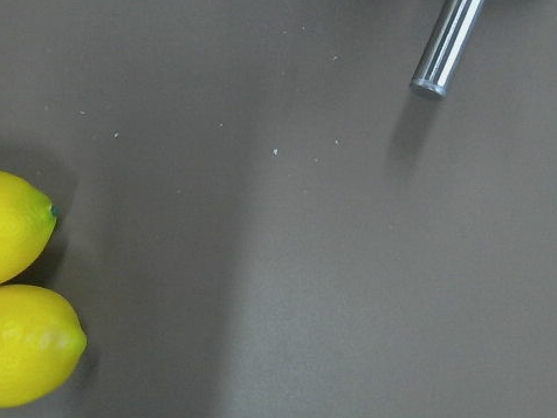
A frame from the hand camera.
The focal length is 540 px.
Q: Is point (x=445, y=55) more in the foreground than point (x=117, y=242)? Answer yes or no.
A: Yes
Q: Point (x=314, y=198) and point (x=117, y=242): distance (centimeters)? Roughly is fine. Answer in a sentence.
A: Between point (x=314, y=198) and point (x=117, y=242), the distance is 13 cm.
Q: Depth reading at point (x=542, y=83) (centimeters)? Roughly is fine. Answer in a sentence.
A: Point (x=542, y=83) has a depth from the camera of 31 cm.
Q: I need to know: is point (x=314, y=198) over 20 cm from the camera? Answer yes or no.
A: Yes
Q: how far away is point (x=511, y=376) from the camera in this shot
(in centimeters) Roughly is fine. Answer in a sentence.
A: The estimated depth of point (x=511, y=376) from the camera is 33 cm.
